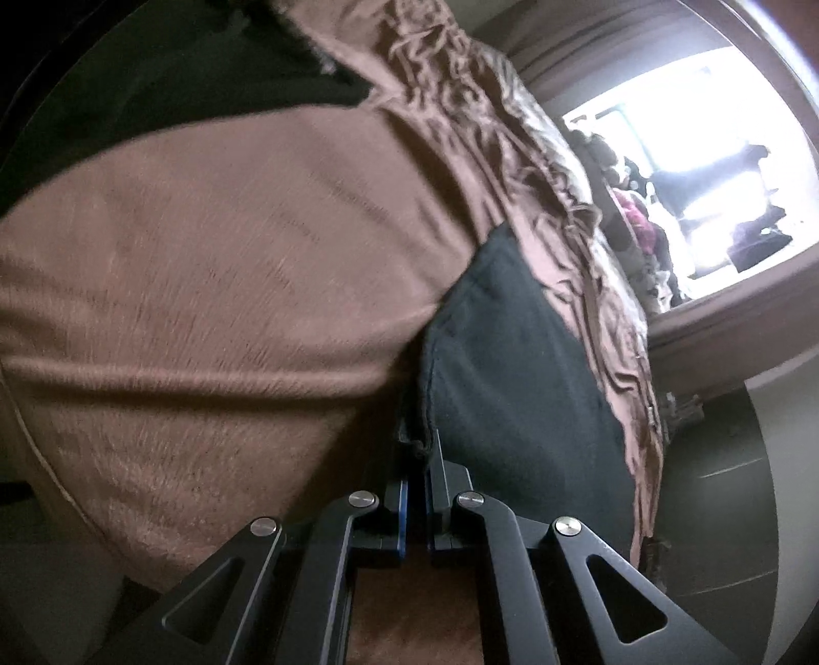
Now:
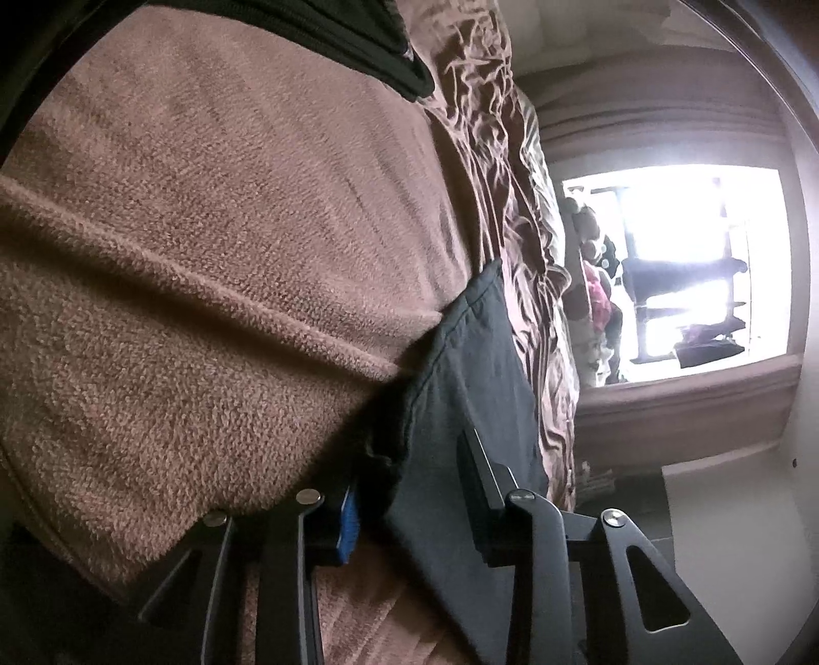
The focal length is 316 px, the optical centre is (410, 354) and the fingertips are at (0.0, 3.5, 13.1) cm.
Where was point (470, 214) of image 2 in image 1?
[454, 191]
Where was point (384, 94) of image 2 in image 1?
[320, 117]
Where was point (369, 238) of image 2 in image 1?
[334, 268]
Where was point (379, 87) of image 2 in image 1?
[312, 113]
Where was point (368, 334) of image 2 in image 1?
[347, 357]
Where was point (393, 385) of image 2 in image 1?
[384, 393]
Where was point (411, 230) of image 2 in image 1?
[383, 238]
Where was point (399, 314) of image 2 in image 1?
[381, 325]
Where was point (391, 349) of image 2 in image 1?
[378, 360]
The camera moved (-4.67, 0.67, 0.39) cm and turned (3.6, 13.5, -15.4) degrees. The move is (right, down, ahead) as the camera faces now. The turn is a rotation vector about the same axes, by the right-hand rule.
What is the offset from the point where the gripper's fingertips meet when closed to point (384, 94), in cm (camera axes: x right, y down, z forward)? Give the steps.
Same point in image 1: (320, 117)
Lens distortion: large, but it mostly cancels out here
Corrected for the turn = (320, 117) rotated by (-3.6, -13.5, 15.4) degrees = (308, 105)
Disparity in x = 308 - 384 = -76 px
Pixels from centre = 308 - 410 = -102 px
Depth = (focal length * move right - pixels from centre * move ahead) / disparity = (316 * (-4.67) - (-102) * 0.39) / (-76) = (-1475.72 - (-39.78)) / (-76) = -1435.94 / (-76) = 18.9 cm
Right of the camera ~ -2.1 cm
Down from the camera ~ -20.9 cm
From the fingertips = (right, down, depth) - fingertips = (-2.1, -20.9, 18.9) - (0.0, 3.5, 13.1) = (-2.1, -24.4, 5.8) cm
Between the fingers? no
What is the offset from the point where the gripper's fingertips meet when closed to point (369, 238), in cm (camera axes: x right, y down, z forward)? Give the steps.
Same point in image 1: (334, 268)
Lens distortion: small
Corrected for the turn = (334, 268) rotated by (-3.6, -13.5, 15.4) degrees = (278, 254)
Disparity in x = 278 - 369 = -91 px
Pixels from centre = 278 - 410 = -132 px
Depth = (focal length * move right - pixels from centre * move ahead) / disparity = (316 * (-4.67) - (-132) * 0.39) / (-91) = (-1475.72 - (-51.48)) / (-91) = -1424.24 / (-91) = 15.7 cm
Right of the camera ~ -2.1 cm
Down from the camera ~ -6.1 cm
From the fingertips = (right, down, depth) - fingertips = (-2.1, -6.1, 15.7) - (0.0, 3.5, 13.1) = (-2.1, -9.6, 2.6) cm
Between the fingers? no
